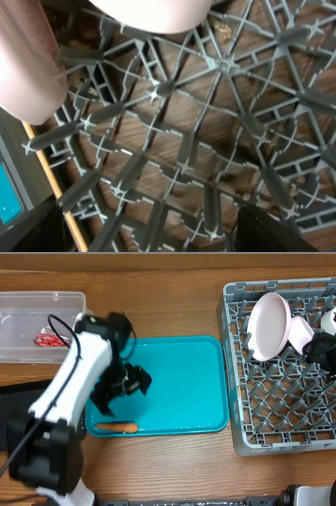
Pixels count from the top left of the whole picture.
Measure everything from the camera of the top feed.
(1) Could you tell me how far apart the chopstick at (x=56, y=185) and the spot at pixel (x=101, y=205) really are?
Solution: Roughly 5.1 cm
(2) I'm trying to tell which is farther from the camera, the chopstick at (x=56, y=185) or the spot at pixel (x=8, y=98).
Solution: The chopstick at (x=56, y=185)
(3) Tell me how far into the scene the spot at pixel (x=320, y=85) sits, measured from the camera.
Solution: Roughly 26.3 cm
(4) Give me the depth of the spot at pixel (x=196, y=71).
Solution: Roughly 27.1 cm
